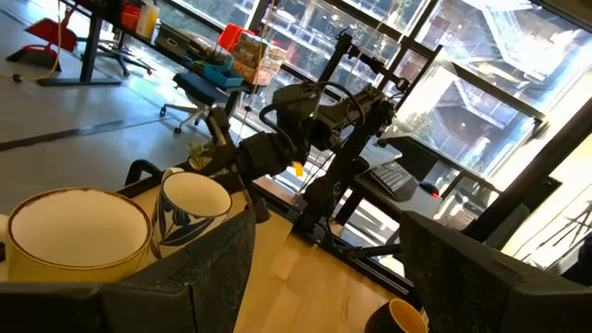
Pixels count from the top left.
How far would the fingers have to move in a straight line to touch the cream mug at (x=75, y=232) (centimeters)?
22.0 cm
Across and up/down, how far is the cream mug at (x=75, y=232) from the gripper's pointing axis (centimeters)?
18.3 cm left, 6.8 cm down
